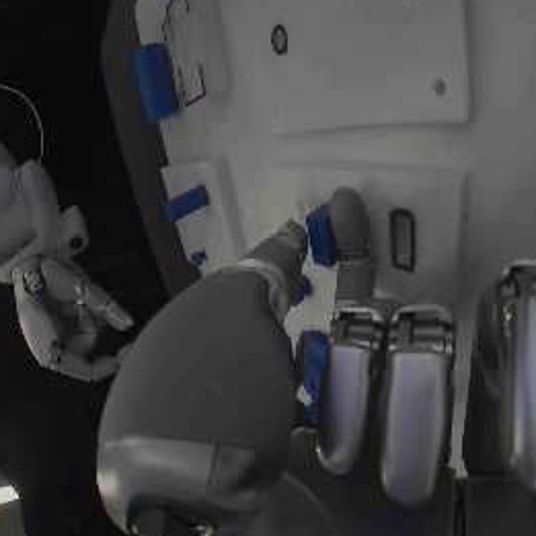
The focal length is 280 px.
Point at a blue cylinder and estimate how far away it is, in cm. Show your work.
Pixel: (150, 64)
Edge pixels: (148, 46), (162, 117)
Size in pixels = sqrt((162 - 148)^2 + (117 - 46)^2) = 72 px
True size ≈ 5.7 cm
Distance from the camera = focal length * true size / size in pixels = 280 * 5.7 / 72 = 22.2 cm
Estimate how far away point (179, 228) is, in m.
0.34
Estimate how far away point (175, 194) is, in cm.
29.8
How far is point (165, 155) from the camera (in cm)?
33.5
